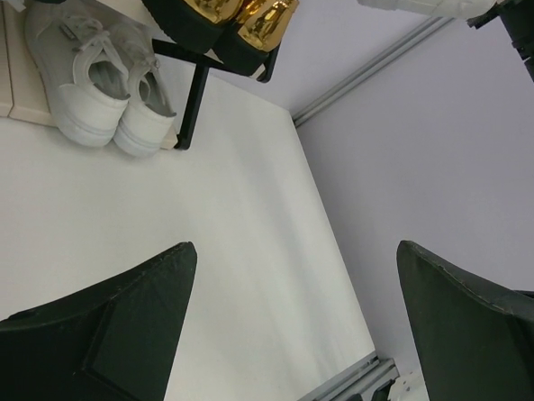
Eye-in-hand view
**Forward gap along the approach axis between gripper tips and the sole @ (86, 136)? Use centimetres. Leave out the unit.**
27

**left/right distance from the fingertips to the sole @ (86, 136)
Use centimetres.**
26 left

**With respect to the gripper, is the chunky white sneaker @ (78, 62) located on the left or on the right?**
left

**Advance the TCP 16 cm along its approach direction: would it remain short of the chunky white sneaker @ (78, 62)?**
yes

